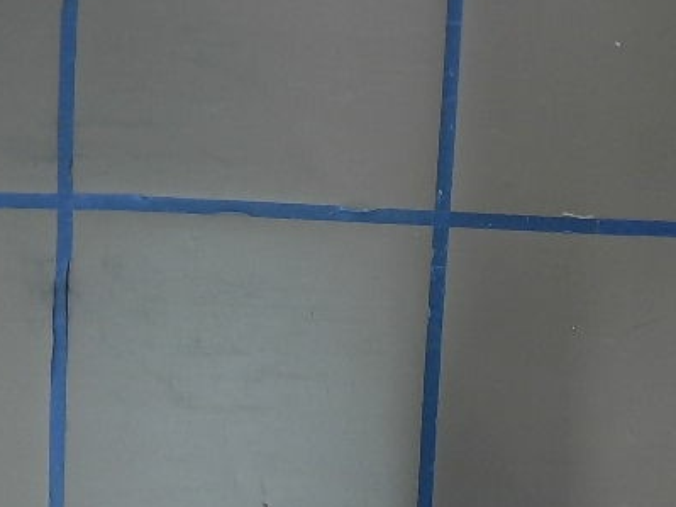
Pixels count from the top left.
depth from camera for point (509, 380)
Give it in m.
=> Roughly 0.497 metres.
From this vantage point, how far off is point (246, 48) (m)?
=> Roughly 0.504 metres.
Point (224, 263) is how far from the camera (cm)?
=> Roughly 50.6 centimetres.
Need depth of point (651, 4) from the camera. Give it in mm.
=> Roughly 492 millimetres.
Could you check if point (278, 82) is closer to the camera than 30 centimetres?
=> No.
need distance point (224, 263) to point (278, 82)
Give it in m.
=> Roughly 0.120 metres.
